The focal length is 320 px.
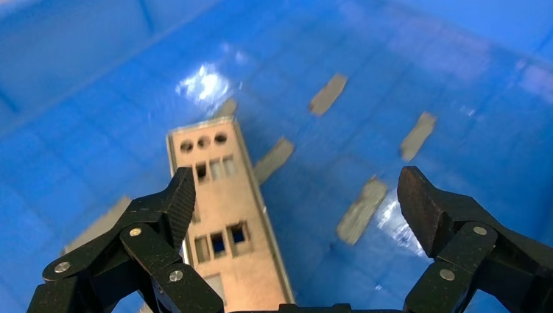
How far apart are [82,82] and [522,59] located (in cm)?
42.1

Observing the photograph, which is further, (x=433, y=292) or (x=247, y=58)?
(x=247, y=58)

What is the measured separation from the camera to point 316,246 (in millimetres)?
216

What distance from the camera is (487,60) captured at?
31.1 centimetres

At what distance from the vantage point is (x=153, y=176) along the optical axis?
243mm

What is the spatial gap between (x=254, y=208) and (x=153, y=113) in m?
0.14

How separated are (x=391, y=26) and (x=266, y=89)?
15.8 centimetres

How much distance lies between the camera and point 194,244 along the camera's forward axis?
196 millimetres

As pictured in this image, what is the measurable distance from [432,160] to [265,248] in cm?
15.0

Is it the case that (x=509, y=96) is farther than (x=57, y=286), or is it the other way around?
(x=509, y=96)

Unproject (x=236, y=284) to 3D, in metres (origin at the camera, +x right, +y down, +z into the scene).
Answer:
(-0.023, 0.072, 0.180)

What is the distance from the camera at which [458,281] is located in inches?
3.22

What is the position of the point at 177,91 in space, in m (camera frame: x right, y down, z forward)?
(-0.091, -0.059, 0.292)

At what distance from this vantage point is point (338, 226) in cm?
22.3

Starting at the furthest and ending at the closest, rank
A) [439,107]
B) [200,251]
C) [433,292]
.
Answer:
1. [439,107]
2. [200,251]
3. [433,292]

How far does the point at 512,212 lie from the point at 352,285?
12.8 centimetres

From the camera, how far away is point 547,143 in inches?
10.15

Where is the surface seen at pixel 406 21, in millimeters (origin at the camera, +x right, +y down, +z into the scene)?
(138, -144, 341)

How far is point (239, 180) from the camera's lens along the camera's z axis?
0.722 feet

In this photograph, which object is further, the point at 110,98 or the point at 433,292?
the point at 110,98

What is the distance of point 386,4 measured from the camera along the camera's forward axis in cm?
35.6

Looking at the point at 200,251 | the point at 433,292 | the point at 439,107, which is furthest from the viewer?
the point at 439,107

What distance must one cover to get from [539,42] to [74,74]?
1.441ft
